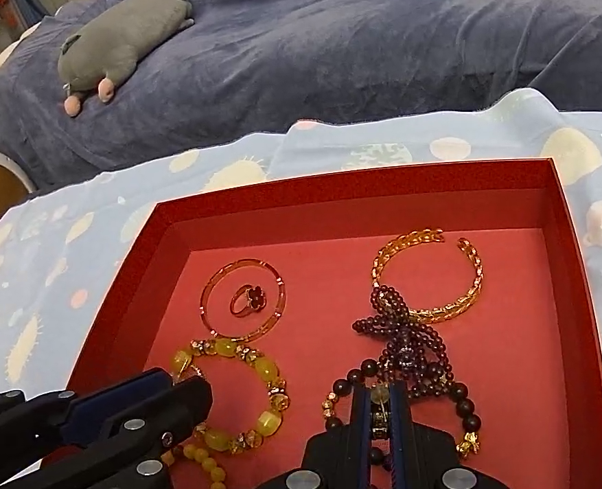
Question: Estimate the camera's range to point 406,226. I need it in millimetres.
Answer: 237 millimetres

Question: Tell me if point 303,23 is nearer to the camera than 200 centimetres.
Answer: yep

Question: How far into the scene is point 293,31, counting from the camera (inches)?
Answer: 30 inches

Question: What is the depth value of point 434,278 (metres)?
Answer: 0.21 metres

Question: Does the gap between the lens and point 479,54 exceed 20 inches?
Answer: yep

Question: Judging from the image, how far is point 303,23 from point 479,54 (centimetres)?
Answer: 34 centimetres

